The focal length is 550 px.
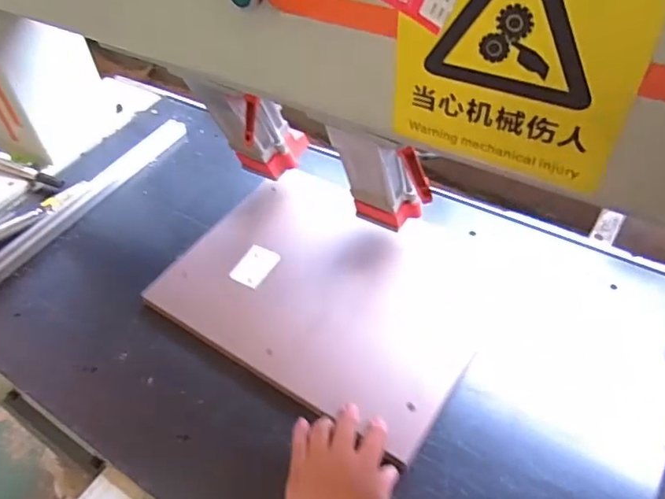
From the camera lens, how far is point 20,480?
1.312 m

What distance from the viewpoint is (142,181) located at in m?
0.873

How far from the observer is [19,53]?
75.3 cm

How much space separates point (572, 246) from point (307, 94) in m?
0.434

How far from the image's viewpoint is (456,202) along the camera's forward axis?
0.771 meters

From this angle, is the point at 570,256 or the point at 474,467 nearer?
the point at 474,467

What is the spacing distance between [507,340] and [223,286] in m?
0.349

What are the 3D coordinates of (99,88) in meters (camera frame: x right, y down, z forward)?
(-0.402, -0.278, 0.927)

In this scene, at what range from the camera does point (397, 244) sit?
745 mm

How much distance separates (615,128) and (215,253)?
20.28 inches

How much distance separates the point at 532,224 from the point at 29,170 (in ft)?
2.525

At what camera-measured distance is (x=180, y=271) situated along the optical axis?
0.713 meters

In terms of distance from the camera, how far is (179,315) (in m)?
0.664

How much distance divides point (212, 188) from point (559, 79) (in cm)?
61.8

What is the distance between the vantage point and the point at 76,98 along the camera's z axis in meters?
0.889

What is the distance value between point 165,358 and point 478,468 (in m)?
0.363

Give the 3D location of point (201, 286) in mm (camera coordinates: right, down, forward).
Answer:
(-168, 47, 695)

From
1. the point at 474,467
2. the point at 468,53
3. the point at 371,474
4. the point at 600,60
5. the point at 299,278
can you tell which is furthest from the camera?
the point at 299,278

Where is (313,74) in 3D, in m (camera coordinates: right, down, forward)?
(-0.017, -0.154, 0.485)

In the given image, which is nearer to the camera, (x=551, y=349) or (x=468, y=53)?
(x=468, y=53)

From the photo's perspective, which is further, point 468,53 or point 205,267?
point 205,267

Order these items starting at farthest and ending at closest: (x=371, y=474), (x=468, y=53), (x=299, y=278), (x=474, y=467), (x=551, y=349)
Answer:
1. (x=299, y=278)
2. (x=551, y=349)
3. (x=474, y=467)
4. (x=371, y=474)
5. (x=468, y=53)

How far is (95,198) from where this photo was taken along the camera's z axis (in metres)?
0.842
